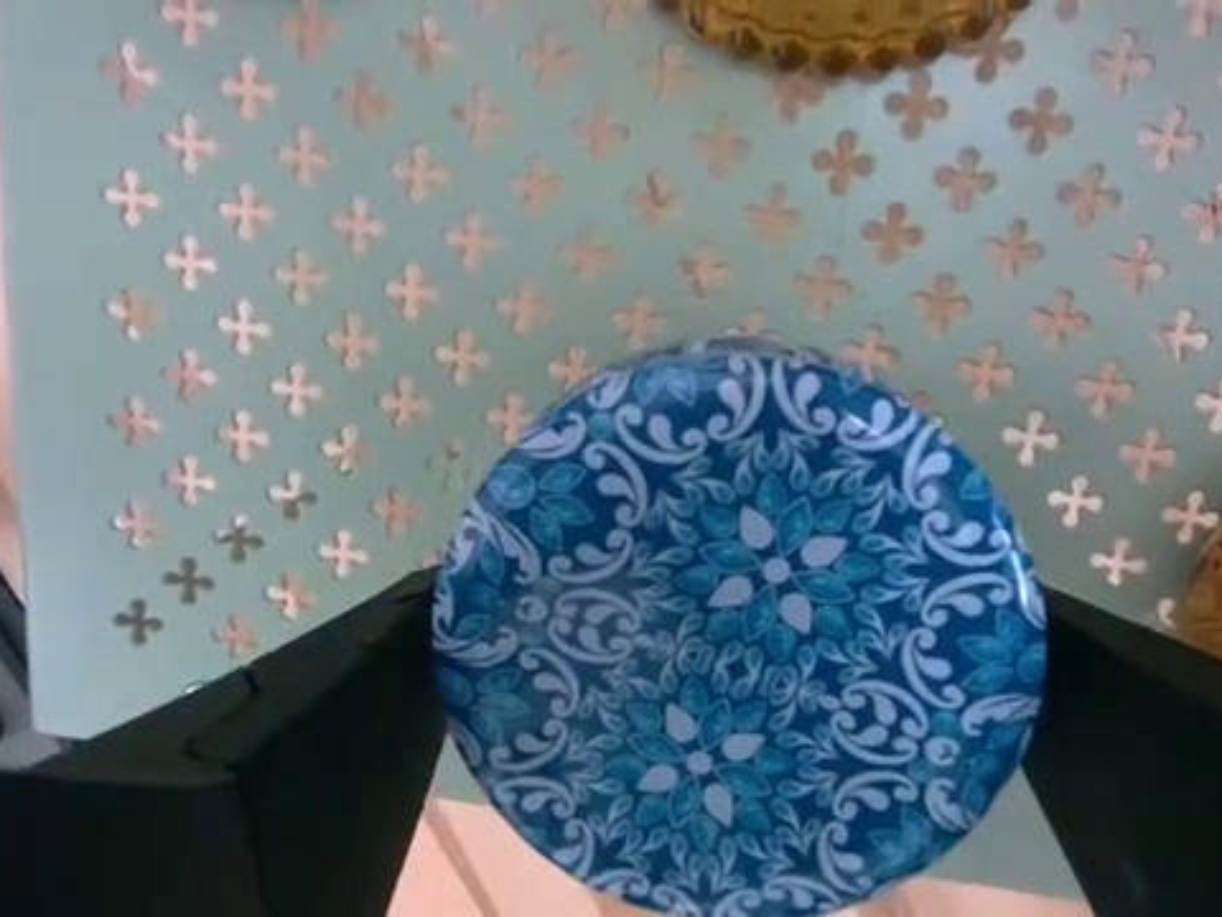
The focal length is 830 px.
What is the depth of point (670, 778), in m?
0.097
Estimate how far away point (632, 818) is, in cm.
9.8
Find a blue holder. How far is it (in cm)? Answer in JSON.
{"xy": [742, 620], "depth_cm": 9.2}
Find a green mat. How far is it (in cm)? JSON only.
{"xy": [240, 281], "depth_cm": 14.2}
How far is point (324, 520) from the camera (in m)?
0.149
